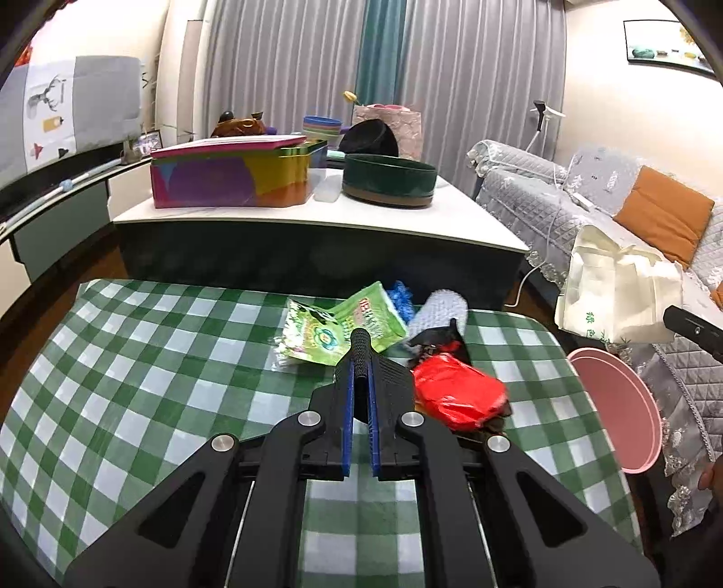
pixel <224, 391> depth from viewpoint ... 0.21 metres
camera proximity pixel <171, 271> vs pixel <155, 332> ... pixel <155, 332>
depth reading for pixel <394, 300> ... 0.31 metres
